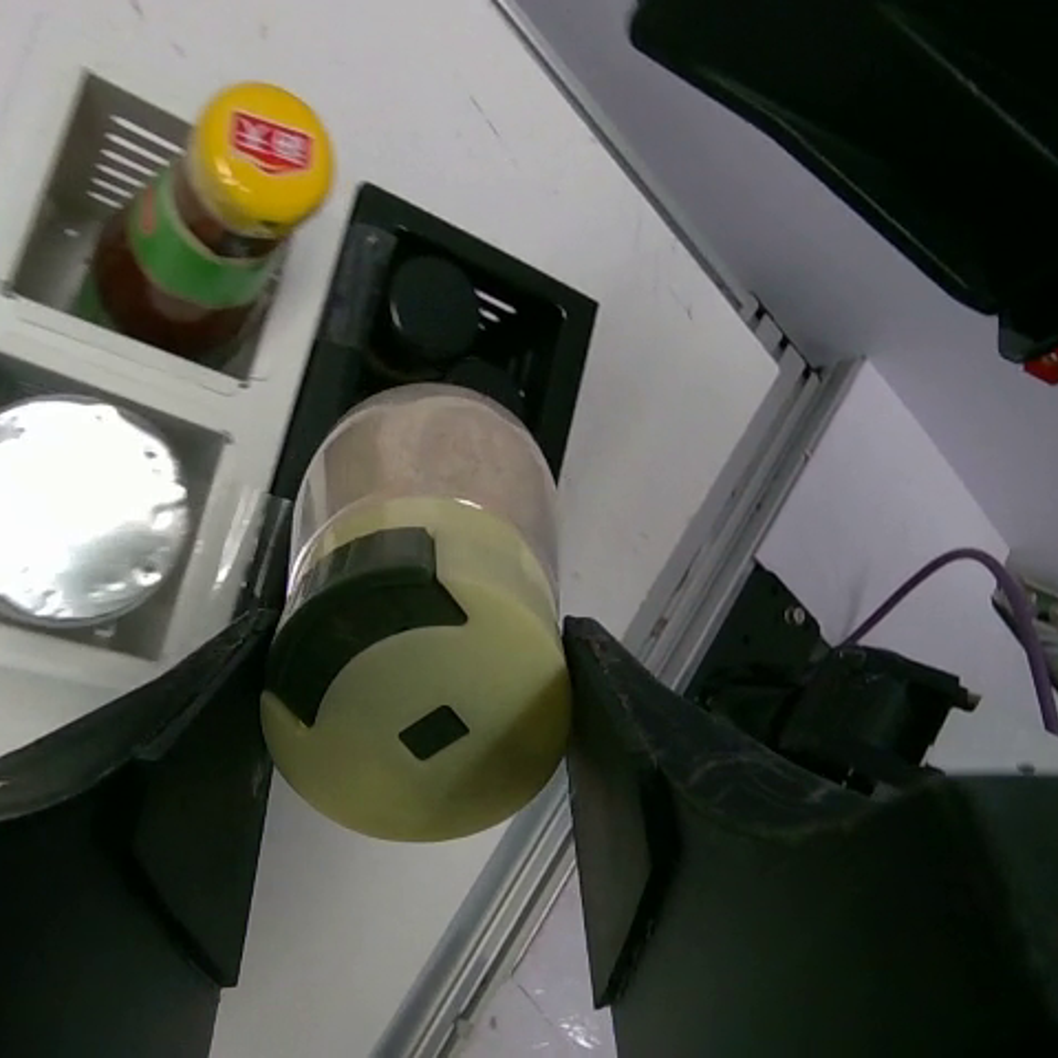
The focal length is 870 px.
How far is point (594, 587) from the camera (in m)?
0.50
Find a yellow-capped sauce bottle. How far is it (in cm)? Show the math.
Position in the image: (184, 258)
Edges: (151, 183), (277, 260)
Span in the image = √((277 - 151)² + (260 - 183)²) = 148 px
True span ≈ 3.7 cm
Depth = focal length · true span / span in the image = 870 · 3.7 / 148 = 21.8 cm
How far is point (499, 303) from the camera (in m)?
0.35
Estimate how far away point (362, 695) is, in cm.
12.4
